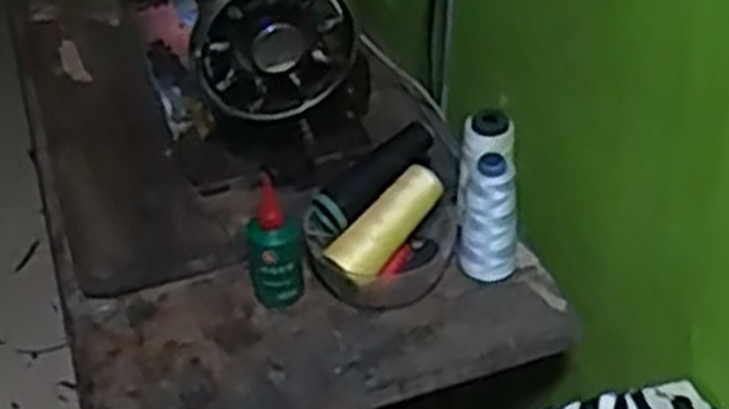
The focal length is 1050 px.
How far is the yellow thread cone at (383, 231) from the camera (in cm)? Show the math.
Endpoints: (342, 272), (438, 178)
Physical size: about 10.7 cm
Apparent size = sqrt((438 - 342)^2 + (272 - 178)^2) = 134 px
Distance from the camera = focal length * physical size / apparent size = 1050 * 10.7 / 134 = 83.8 cm
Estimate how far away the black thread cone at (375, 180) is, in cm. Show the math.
Endpoints: (306, 232), (427, 128)
Physical size: about 13.2 cm
Apparent size = sqrt((427 - 306)^2 + (232 - 128)^2) = 160 px
Distance from the camera = focal length * physical size / apparent size = 1050 * 13.2 / 160 = 86.6 cm
